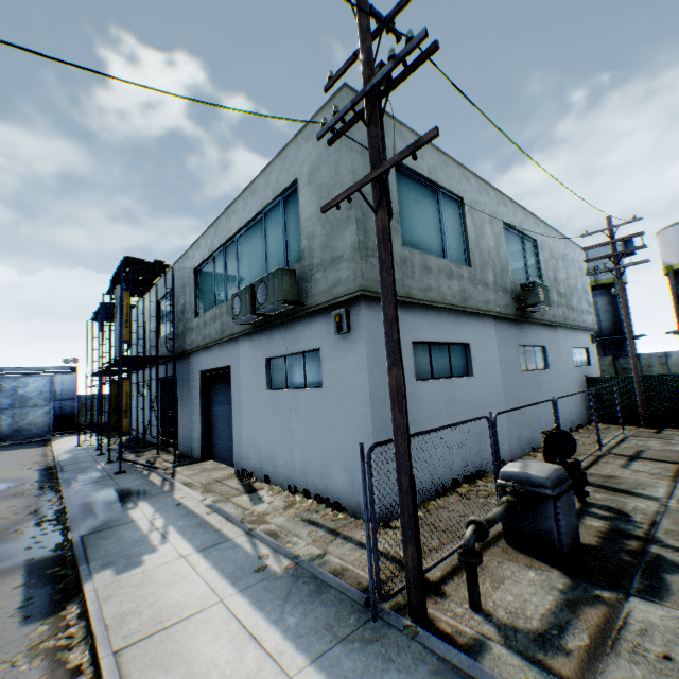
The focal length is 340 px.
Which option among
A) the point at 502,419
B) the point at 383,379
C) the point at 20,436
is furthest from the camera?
the point at 20,436

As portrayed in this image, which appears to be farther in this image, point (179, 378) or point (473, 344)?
point (179, 378)

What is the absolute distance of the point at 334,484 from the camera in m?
8.16

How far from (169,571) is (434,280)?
868 cm

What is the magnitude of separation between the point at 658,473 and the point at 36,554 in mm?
15315

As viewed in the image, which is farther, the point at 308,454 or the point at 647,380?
the point at 647,380

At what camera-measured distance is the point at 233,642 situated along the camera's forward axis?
13.6 ft

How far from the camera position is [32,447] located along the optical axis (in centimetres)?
2505

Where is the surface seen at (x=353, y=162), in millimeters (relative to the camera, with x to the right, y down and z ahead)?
(330, -4073, 7828)

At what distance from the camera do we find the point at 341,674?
3.60 metres

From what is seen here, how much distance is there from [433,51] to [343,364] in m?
5.78

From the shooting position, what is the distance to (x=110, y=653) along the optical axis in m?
4.12

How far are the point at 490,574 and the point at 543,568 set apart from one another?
0.85 metres

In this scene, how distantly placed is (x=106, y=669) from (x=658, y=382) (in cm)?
2093

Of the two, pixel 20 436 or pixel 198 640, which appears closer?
pixel 198 640

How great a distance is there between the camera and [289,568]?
18.8ft

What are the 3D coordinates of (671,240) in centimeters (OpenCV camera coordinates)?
(2373, -710, 2430)

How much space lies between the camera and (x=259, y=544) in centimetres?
667

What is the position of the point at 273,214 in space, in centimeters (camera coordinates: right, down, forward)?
(-210, -395, 1076)

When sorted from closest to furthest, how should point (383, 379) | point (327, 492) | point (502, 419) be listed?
point (383, 379), point (327, 492), point (502, 419)

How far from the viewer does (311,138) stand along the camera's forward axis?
898 centimetres

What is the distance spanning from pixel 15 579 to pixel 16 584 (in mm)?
226

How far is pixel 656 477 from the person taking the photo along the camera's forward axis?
348 inches
